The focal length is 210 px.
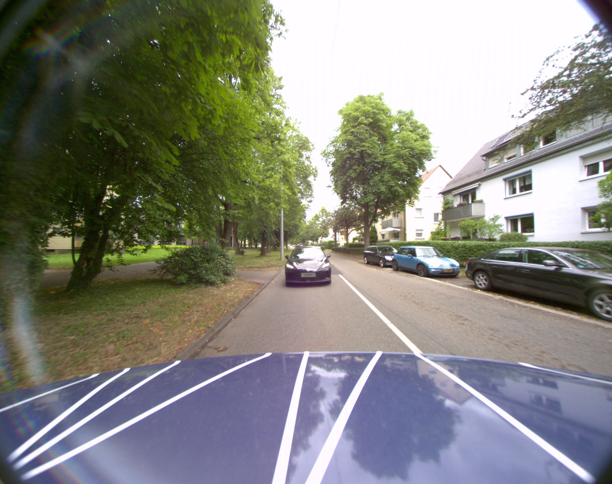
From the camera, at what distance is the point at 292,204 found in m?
35.9

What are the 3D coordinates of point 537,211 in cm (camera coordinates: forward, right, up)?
(1387, 1488, 211)

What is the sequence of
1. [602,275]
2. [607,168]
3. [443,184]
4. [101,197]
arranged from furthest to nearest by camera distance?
1. [443,184]
2. [607,168]
3. [101,197]
4. [602,275]

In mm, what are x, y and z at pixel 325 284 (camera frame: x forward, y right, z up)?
(8752, 742, -1630)

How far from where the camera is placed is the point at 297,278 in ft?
25.3

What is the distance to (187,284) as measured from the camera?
735 cm

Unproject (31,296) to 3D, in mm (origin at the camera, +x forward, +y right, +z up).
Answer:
(3151, -4039, -767)

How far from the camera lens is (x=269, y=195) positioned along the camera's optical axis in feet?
41.9

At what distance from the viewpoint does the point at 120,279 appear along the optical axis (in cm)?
977

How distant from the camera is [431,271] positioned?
9302mm

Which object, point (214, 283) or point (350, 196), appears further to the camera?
point (350, 196)

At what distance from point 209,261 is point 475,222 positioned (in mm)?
20890

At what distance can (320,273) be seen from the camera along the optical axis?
8259mm

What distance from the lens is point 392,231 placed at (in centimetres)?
3121

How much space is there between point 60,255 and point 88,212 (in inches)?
1028

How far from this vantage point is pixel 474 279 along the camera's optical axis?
717cm

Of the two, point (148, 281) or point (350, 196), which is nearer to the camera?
point (148, 281)

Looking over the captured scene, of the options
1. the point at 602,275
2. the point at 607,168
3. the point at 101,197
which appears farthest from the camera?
the point at 607,168

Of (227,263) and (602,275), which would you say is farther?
(227,263)

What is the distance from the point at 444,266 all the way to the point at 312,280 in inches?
238

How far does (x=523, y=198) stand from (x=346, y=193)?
15576 mm

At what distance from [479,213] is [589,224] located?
5884 mm

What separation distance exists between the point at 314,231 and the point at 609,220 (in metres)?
59.6
